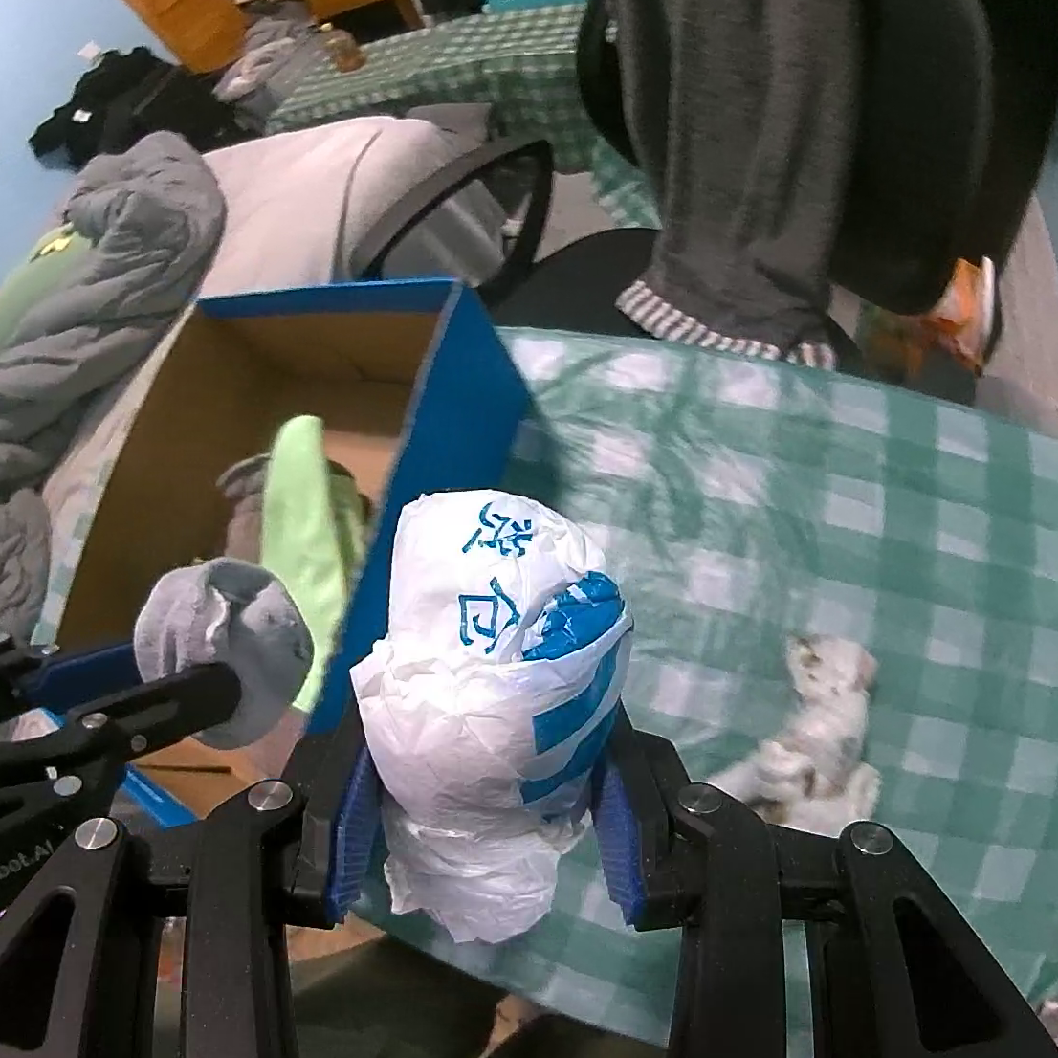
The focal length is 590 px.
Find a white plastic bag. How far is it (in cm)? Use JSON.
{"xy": [490, 687], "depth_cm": 8.1}
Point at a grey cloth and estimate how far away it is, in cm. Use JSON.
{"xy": [750, 194], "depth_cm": 47.0}
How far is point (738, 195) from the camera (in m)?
0.483
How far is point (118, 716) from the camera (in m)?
0.129
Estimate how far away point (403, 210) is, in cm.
59.3
